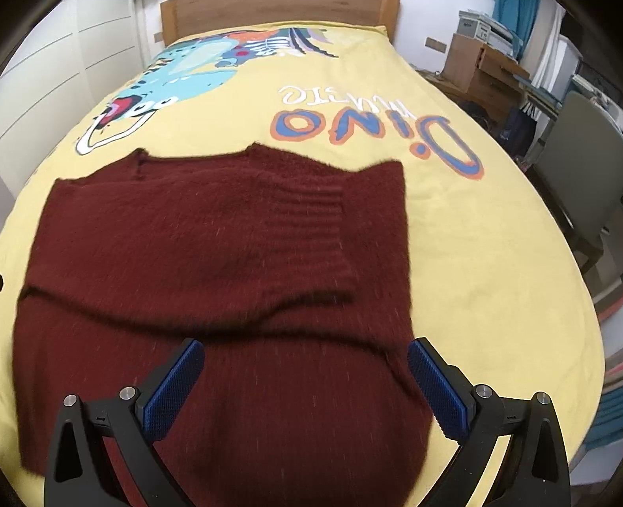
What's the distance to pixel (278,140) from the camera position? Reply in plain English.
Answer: The depth of pixel (278,140) is 29.5 cm.
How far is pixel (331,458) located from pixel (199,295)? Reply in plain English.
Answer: The 3D distance between pixel (331,458) and pixel (199,295) comes to 14.9 cm.
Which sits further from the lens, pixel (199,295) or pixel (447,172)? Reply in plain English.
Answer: Looking at pixel (447,172) and pixel (199,295), the one further back is pixel (447,172).
